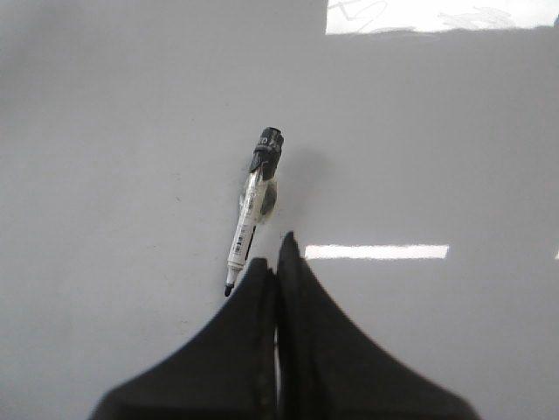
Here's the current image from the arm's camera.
How much more must the gripper move forward for its fingers to be level with the marker @ (251, 214)?
(A) 8.5 inches
(B) 5.2 inches
A
How far is the whiteboard @ (114, 157) from the end effector fingertips?
(A) 17.4 inches
(B) 11.9 inches
B
What left-right shift would put the TCP in line with the marker @ (251, 214), in inches?
left: 0.7 inches
